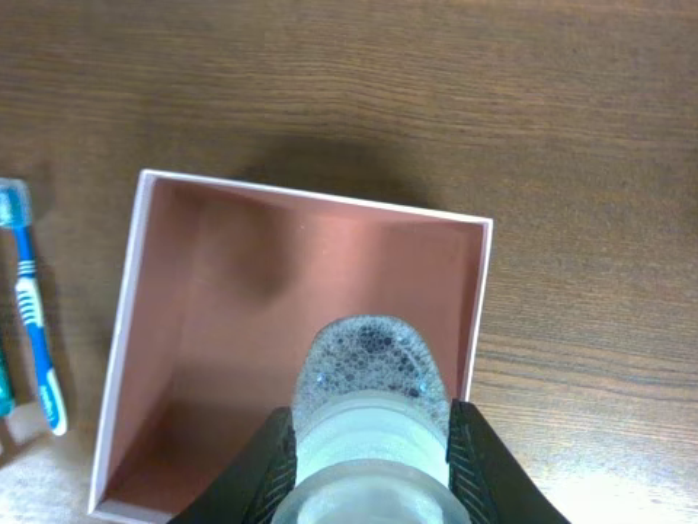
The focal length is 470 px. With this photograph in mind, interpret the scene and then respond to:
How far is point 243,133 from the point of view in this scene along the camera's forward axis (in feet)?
1.15

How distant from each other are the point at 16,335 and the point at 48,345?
0.087 ft

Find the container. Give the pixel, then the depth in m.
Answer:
(153, 335), 0.295 m

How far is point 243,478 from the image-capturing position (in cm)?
6.6

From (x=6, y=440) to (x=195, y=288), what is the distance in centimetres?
18.5

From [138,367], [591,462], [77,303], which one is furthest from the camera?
[77,303]

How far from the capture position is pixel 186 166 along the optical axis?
13.89 inches

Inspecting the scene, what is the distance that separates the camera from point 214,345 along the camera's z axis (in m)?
0.34

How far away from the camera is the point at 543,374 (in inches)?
13.07

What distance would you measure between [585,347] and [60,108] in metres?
0.43

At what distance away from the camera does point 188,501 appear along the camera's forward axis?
27.6 cm

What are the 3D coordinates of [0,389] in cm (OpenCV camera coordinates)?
(-25.7, 9.4, 34.7)

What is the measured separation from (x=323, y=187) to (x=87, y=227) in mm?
181

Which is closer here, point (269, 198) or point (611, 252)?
point (269, 198)

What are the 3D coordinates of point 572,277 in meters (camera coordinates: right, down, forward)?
(0.159, 0.011, 0.333)

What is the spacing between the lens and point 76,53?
0.36m

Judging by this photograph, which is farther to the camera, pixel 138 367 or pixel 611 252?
pixel 611 252

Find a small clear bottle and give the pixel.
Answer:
[364,392]

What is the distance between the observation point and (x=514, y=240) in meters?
0.34
